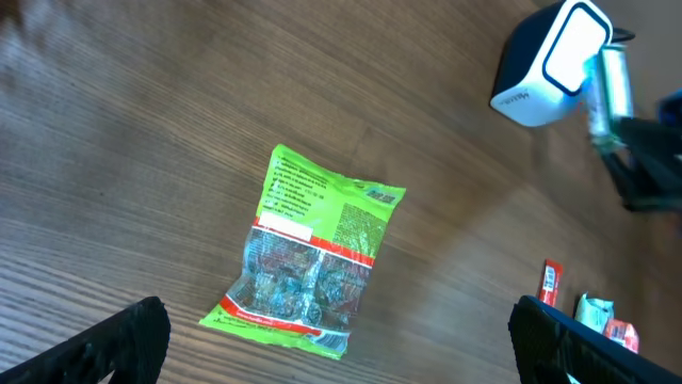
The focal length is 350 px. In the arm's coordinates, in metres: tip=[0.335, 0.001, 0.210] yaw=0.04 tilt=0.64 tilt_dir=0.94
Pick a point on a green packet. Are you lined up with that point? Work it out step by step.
Green packet: at (288, 307)
Going straight down, the gripper lands at: (232, 237)
Gap right in the image ≈ 0.042 m
Gap up in the image ≈ -0.058 m
Image right, in the arm's axes = (cos(yaw), sin(yaw)) = (cos(0.04), sin(0.04)) = (0.999, 0.040)
Image up, in the arm's axes = (-sin(yaw), cos(yaw)) = (-0.040, 0.999)
Move = gap right × image right + gap up × image up = 0.042 × (0.999, 0.040) + (-0.058) × (-0.040, 0.999) = (0.044, -0.056) m
Goal = tip + move = (0.335, 0.001) + (0.044, -0.056) = (0.379, -0.055) m
Distance to move = √(0.044² + (-0.056)²) = 0.071 m
Lined up (within 0.02 m)? 0.071 ≥ 0.02, so no
